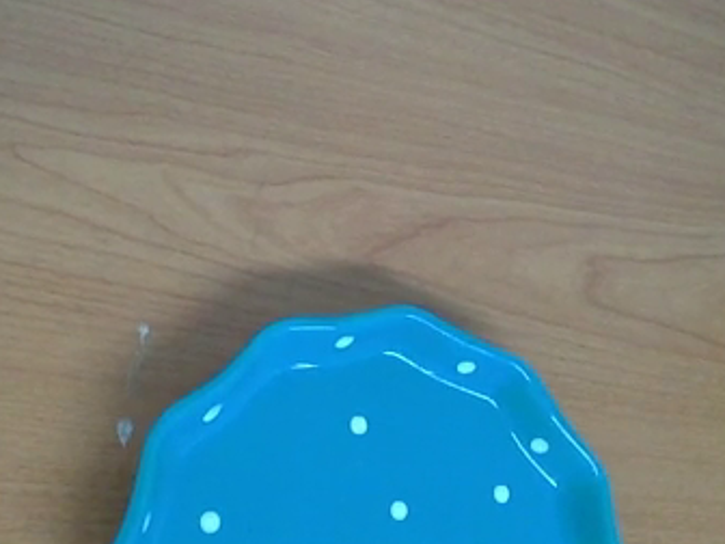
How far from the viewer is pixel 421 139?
14.01 inches

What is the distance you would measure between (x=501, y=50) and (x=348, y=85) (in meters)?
0.084

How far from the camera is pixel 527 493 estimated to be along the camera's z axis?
1.058ft

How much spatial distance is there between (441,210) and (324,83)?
0.069 m

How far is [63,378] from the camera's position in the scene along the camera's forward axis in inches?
10.24

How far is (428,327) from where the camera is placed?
30.4cm

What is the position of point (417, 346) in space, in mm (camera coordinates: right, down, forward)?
(19, 27, 307)

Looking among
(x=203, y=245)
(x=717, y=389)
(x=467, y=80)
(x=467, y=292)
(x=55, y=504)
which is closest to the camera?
(x=55, y=504)

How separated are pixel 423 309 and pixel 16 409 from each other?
0.158 meters

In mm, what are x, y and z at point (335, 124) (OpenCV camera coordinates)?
(-11, -57, 337)

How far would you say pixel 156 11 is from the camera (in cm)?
31.1

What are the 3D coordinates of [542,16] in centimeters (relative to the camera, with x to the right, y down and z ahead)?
(8.2, -11.7, 40.9)

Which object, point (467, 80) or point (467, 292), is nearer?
point (467, 292)

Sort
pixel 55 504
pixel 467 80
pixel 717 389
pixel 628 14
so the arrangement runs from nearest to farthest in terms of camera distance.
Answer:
pixel 55 504, pixel 467 80, pixel 717 389, pixel 628 14

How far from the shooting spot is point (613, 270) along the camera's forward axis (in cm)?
38.9

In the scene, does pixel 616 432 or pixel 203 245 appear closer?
pixel 203 245

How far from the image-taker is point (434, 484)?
30.5 cm

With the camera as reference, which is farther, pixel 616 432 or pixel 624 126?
pixel 624 126

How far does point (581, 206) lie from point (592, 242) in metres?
0.017

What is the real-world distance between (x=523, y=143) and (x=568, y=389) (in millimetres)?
108

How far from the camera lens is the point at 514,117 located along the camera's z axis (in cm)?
38.4

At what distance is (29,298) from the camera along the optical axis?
0.858 feet
